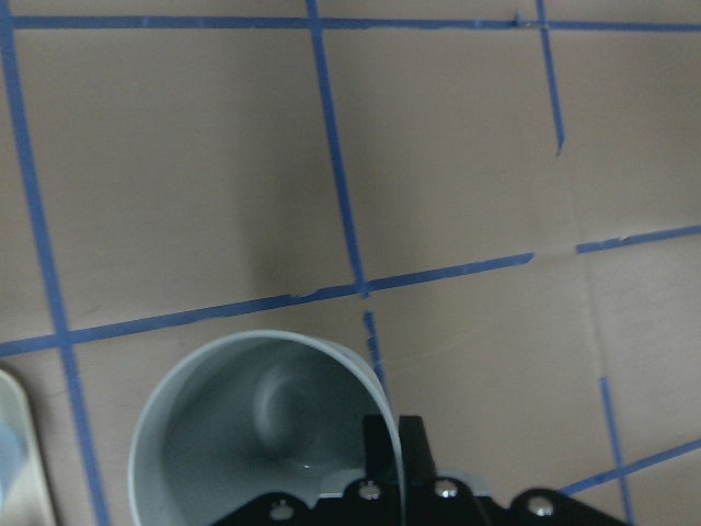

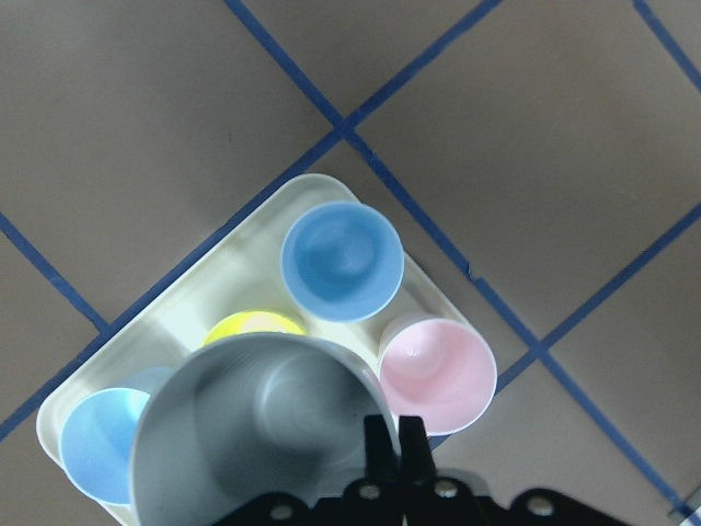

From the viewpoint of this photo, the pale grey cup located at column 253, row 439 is 20.9 centimetres away.
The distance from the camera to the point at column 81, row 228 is 37.3 centimetres.
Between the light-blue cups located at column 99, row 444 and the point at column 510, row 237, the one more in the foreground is the light-blue cups located at column 99, row 444.
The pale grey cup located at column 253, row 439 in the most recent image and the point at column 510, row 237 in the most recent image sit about 26.0 centimetres from each other.
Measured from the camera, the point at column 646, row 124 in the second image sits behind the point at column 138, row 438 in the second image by 23.9 centimetres.
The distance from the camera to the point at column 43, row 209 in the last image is 37.0 centimetres.
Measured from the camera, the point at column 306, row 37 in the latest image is 36.8 centimetres away.
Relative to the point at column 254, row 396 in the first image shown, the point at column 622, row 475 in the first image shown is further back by 32.5 centimetres.
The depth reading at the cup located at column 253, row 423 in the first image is 20.6 centimetres.
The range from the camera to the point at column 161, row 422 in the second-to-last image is 15.5 centimetres.
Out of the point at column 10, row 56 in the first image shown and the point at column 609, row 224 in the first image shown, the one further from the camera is the point at column 609, row 224 in the first image shown.
